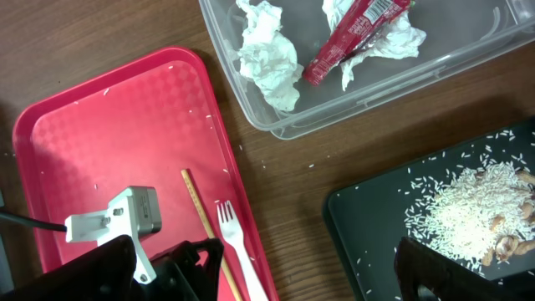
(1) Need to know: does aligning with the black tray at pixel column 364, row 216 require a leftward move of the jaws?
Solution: Nope
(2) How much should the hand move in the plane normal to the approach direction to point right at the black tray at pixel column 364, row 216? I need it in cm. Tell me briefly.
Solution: Go 11.5 cm right and 13.0 cm down.
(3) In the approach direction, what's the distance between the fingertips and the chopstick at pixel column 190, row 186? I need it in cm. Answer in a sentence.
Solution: Only counting the approach direction, the chopstick at pixel column 190, row 186 is forward of the fingertip plane by 22.1 cm.
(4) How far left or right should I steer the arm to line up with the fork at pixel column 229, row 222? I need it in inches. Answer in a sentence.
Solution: The lateral move that lines the hand up with the fork at pixel column 229, row 222 is 1.8 in left.
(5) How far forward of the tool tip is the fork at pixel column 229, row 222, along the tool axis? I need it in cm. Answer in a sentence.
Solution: In the gripper's forward direction, the gap from the tips to the fork at pixel column 229, row 222 measures 19.2 cm.
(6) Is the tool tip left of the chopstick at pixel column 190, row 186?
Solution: Nope
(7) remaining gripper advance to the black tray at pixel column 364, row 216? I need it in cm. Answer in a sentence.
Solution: For the fingertips to be even with the black tray at pixel column 364, row 216, the arm must advance 18.2 cm.
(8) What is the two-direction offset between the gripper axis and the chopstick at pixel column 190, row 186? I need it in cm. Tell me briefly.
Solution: Move 9.7 cm left and 11.5 cm down.
